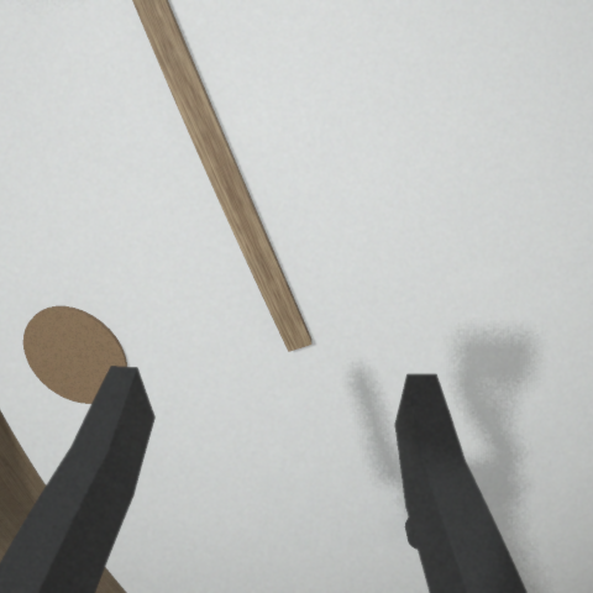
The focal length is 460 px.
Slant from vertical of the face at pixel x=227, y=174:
90°
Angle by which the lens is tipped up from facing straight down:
27°
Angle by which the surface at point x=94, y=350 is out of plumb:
90°
